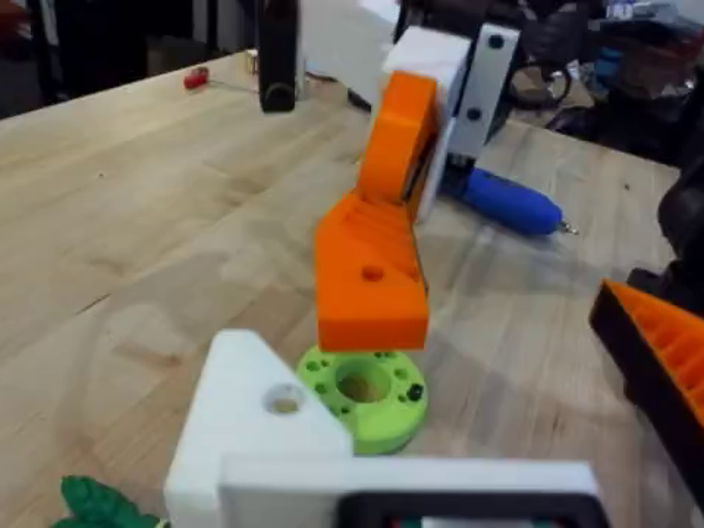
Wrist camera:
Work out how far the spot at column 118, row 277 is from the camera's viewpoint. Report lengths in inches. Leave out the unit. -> 17.0
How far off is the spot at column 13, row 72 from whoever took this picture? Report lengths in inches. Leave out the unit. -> 119.8
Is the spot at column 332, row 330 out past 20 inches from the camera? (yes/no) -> No
